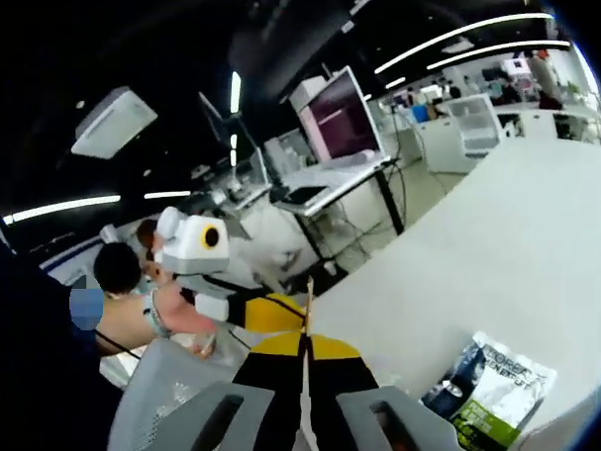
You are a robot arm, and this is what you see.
Operator: Tell me if the spot at x=385, y=354 is beyond 10 cm from the camera. Format: JSON
Robot: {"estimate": true}
Operator: depth from camera for the spot at x=229, y=369
(Unit: cm) Format: JSON
Robot: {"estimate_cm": 20.0}
Operator: From where the camera sits, does the spot at x=245, y=233 lie nearer than the spot at x=342, y=142? Format: JSON
Robot: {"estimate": false}
